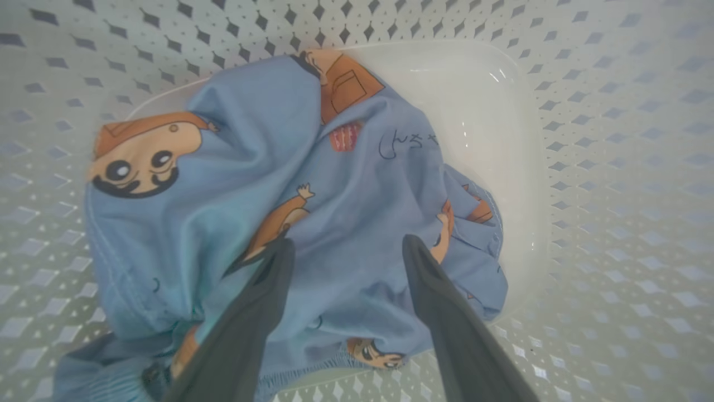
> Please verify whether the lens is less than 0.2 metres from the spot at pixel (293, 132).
yes
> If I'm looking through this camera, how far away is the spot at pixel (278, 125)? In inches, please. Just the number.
5.0
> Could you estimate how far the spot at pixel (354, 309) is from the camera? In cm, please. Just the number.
12.2
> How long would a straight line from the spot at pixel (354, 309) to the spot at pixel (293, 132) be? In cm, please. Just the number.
8.6
